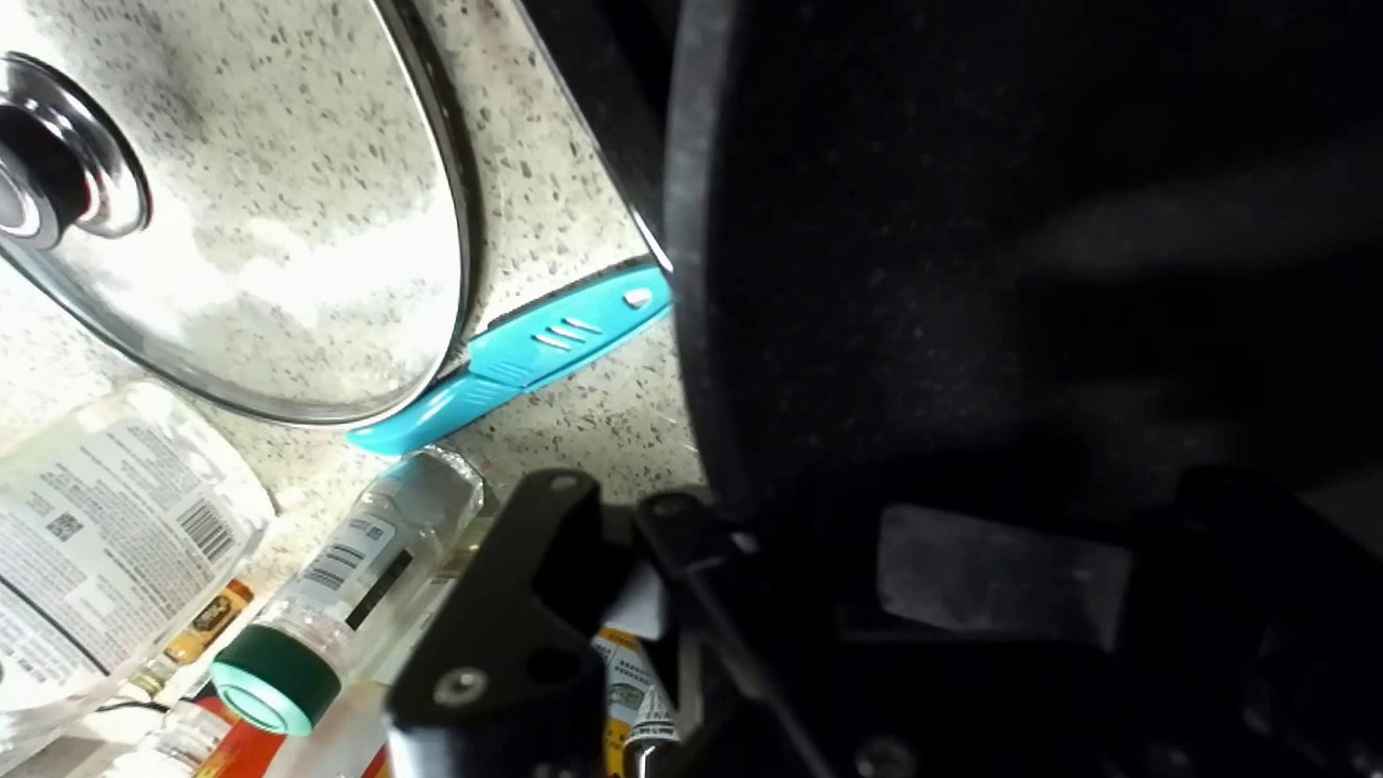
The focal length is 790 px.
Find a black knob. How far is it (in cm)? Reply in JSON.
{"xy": [45, 201], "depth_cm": 23.5}
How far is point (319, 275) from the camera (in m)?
0.298
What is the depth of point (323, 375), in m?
0.335
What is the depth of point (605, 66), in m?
0.149
